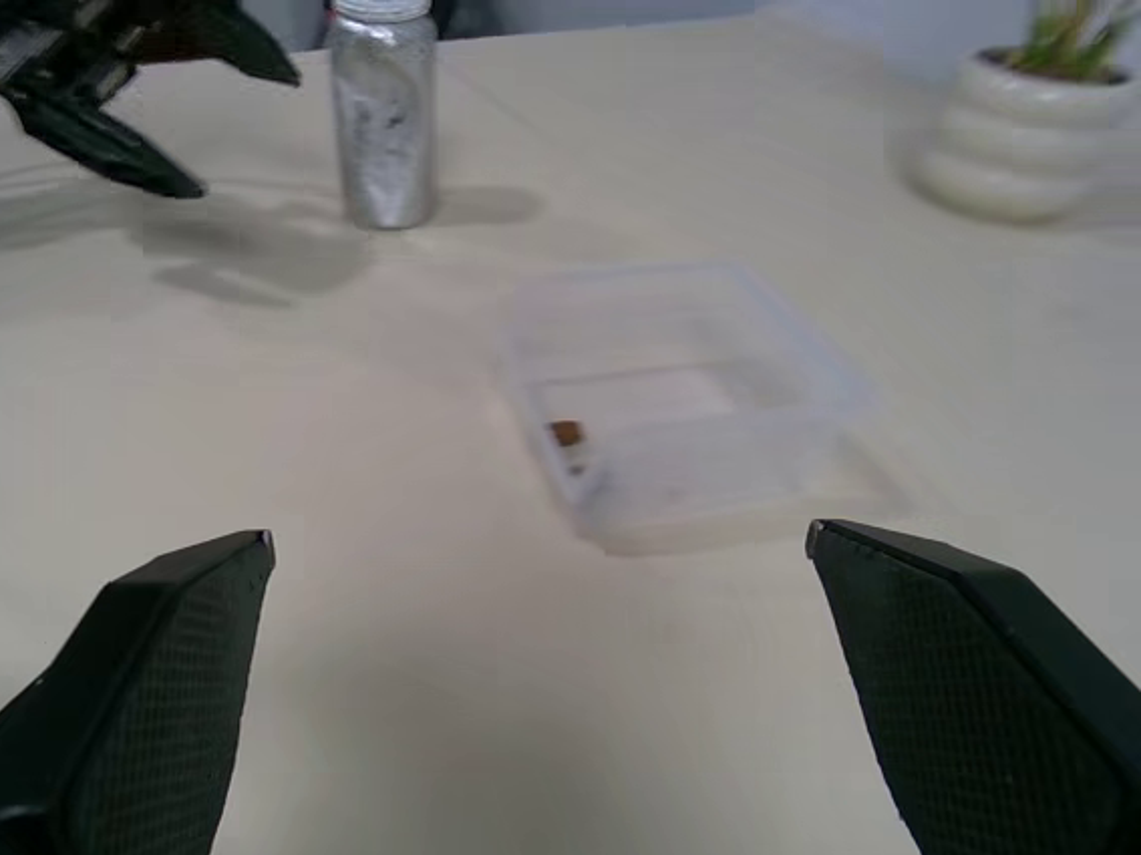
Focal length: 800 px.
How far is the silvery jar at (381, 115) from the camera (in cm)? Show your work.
Physical size: about 5.3 cm
Endpoints: (335, 115), (435, 115)
Size in the image = 435 - 335 = 100 px
Distance from the camera = focal length * physical size / size in the image = 800 * 5.3 / 100 = 42.4 cm
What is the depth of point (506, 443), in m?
0.324
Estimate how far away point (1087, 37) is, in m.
0.480
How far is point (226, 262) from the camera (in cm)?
42.5
